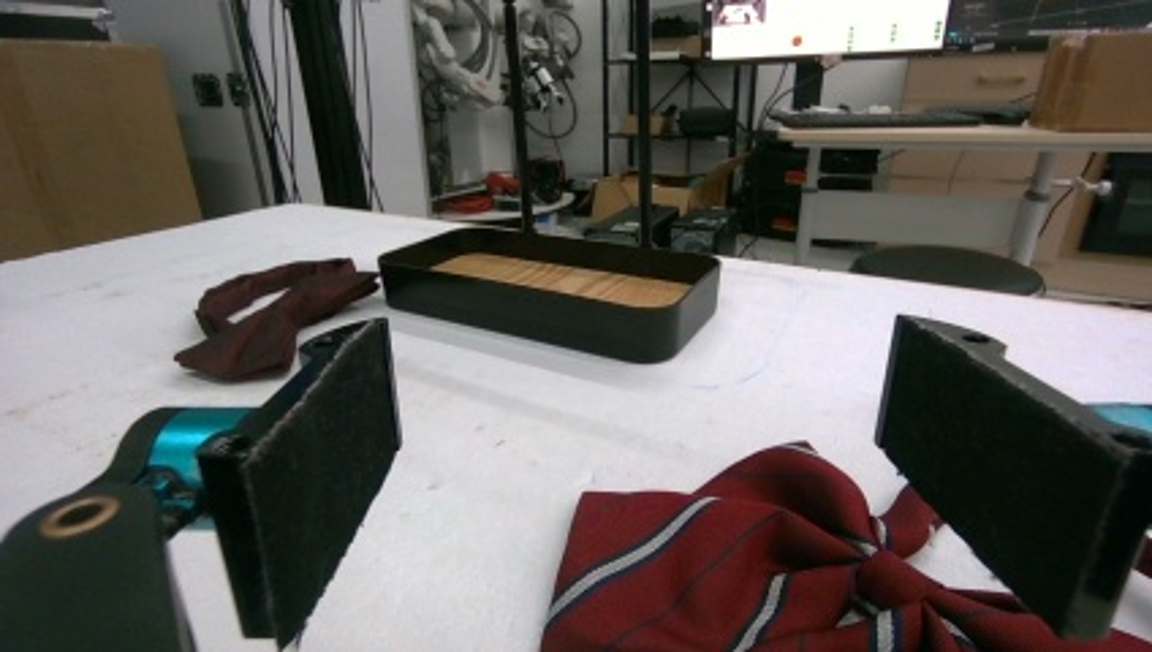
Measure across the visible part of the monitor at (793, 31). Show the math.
True size ≈ 58.6 cm
Edge pixels: (705, 31), (944, 31)
Size in pixels = 944 - 705 = 239 px
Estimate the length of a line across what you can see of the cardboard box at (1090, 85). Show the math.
True size ≈ 16.9 cm
Edge pixels: (1090, 36), (1090, 129)
Size in pixels = 129 - 36 = 93 px
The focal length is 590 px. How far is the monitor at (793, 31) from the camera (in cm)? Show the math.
Depth = focal length * true size / size in pixels = 590 * 58.6 / 239 = 144.7 cm
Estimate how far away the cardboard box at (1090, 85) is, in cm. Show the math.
Depth = focal length * true size / size in pixels = 590 * 16.9 / 93 = 107.2 cm
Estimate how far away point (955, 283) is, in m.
1.014
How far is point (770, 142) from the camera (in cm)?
265.5
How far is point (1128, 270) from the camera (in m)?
1.934
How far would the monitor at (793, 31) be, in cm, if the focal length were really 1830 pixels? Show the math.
Depth = focal length * true size / size in pixels = 1830 * 58.6 / 239 = 448.7 cm
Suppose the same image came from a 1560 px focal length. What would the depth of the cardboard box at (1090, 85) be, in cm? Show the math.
Depth = focal length * true size / size in pixels = 1560 * 16.9 / 93 = 283.5 cm
